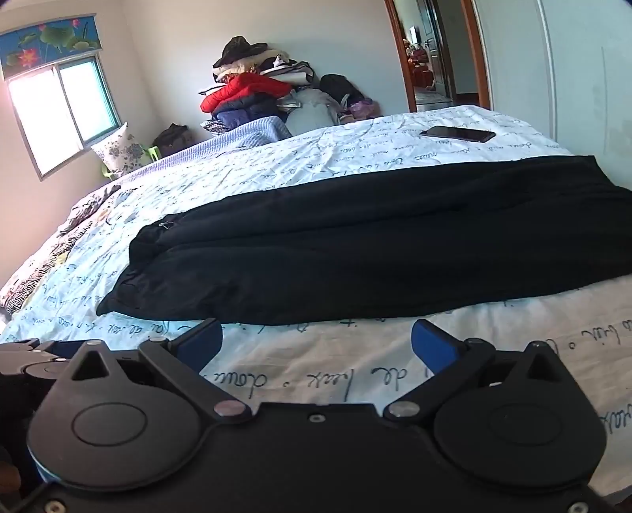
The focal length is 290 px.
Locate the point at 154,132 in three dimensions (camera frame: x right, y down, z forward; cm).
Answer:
(-182.6, -137.3, 270.4)

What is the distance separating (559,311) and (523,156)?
323 millimetres

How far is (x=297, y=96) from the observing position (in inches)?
83.22

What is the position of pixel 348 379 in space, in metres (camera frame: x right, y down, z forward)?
(0.020, 0.081, 0.180)

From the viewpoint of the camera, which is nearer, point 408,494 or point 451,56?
point 408,494

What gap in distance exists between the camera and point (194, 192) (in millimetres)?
669

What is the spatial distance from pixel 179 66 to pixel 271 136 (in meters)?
2.225

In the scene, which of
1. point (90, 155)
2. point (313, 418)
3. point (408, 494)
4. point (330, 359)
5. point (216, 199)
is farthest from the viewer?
point (90, 155)

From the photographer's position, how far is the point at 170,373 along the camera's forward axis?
6.6cm

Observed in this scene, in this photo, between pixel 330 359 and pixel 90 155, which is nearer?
pixel 330 359

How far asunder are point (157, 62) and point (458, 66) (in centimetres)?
375.1

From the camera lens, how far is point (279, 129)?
4.098 feet

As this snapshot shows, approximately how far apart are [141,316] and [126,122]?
2.783 metres

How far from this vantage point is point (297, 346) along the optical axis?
0.710 feet

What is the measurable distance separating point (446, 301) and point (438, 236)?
7.4cm

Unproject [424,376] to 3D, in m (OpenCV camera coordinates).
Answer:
(0.066, 0.075, 0.163)

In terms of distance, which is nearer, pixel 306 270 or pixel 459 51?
pixel 306 270

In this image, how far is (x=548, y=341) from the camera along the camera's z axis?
14.8 centimetres

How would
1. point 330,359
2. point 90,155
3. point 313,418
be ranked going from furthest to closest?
1. point 90,155
2. point 330,359
3. point 313,418

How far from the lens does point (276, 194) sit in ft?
1.374

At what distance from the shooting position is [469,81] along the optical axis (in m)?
3.099

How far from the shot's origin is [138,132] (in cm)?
249.7

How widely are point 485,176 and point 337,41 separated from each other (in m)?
2.512
